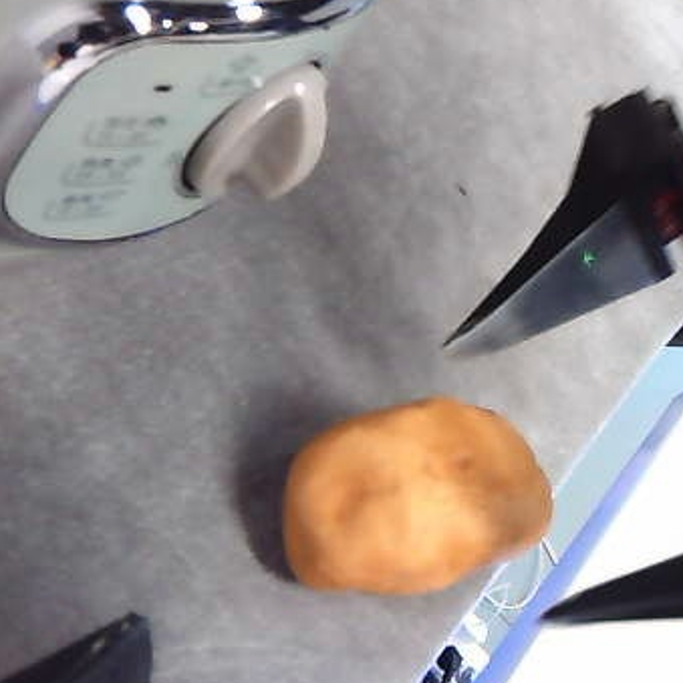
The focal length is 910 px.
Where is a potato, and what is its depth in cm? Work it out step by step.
Position in the image: (414, 494)
Endpoints: (392, 407), (434, 589)
Span in the image = sqrt((434 - 392)^2 + (589 - 407)^2) = 187 px
Real span: about 5.5 cm
Distance from the camera = focal length * real span / span in the image = 910 * 5.5 / 187 = 26.8 cm
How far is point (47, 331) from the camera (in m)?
0.250
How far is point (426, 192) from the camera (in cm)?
40.2
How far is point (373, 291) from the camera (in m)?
0.352
